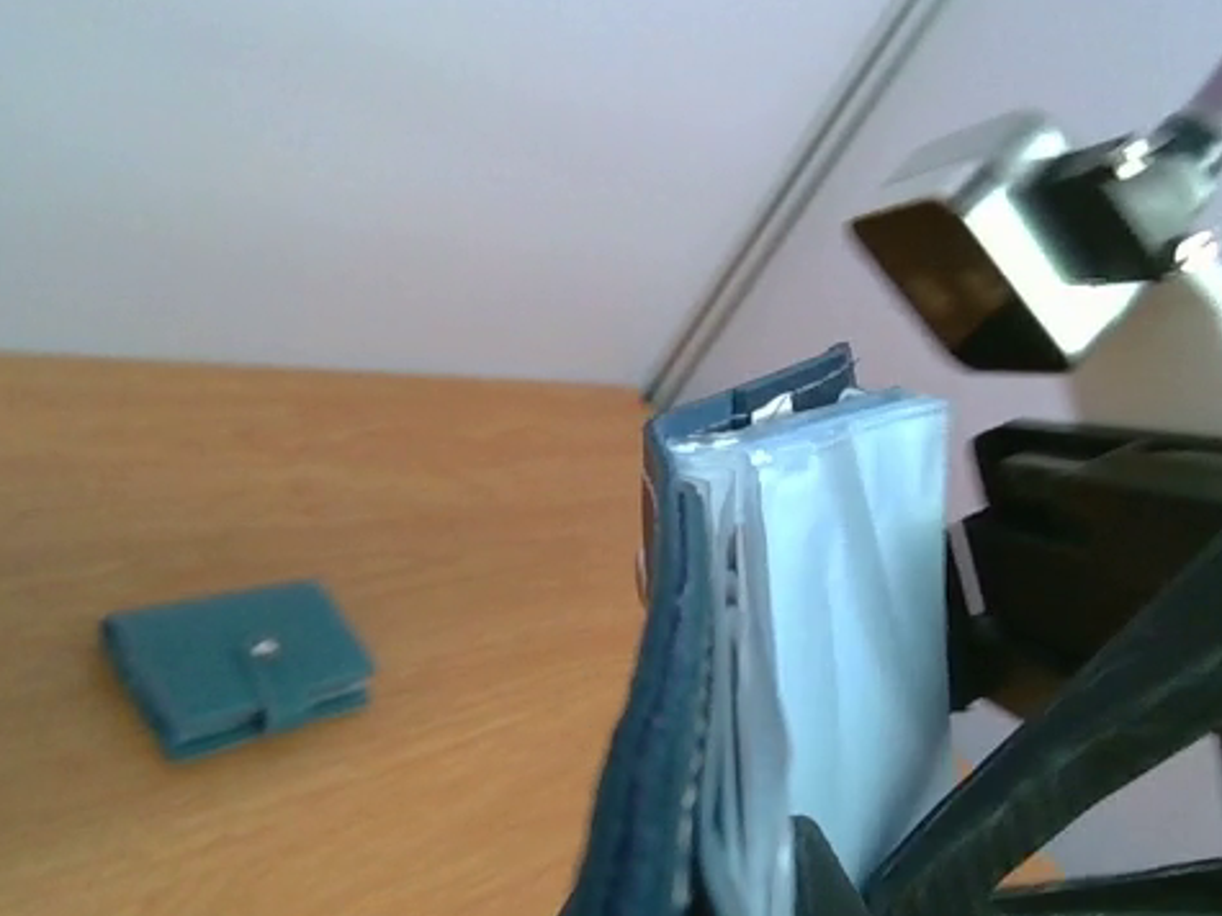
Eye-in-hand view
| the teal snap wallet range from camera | 45 centimeters |
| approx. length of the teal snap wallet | 10 centimeters |
